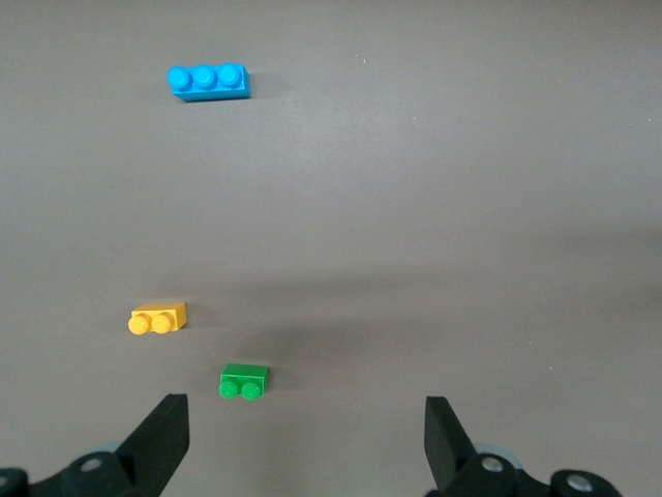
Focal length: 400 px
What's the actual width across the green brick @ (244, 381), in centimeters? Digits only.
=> 7
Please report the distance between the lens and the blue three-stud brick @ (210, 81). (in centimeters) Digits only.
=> 50
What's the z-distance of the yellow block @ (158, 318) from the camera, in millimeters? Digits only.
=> 547
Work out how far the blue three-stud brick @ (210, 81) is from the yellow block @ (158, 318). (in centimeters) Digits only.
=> 32
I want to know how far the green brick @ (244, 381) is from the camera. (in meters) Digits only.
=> 0.57
